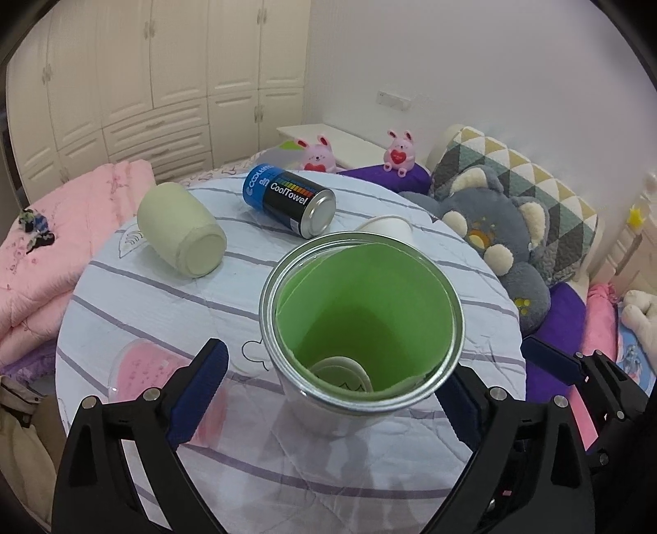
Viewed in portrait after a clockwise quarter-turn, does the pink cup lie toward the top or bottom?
Top.
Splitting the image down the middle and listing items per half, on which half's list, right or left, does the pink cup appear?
Left.
